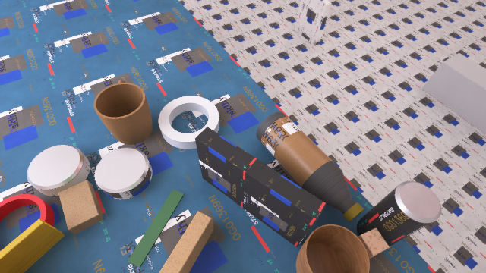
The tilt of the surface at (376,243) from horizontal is 0°.
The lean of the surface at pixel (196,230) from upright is 90°.
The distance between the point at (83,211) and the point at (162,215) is 118 mm.
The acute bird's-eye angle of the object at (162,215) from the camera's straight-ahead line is 21°.
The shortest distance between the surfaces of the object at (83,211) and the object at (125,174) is 13 mm.
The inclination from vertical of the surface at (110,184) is 89°.
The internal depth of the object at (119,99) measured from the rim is 79 mm.
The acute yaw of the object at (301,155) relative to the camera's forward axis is 38°.
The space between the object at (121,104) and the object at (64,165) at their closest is 56 mm.
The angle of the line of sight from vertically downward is 36°.
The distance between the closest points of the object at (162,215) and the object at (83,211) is 71 mm.
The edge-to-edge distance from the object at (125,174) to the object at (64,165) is 23 mm.
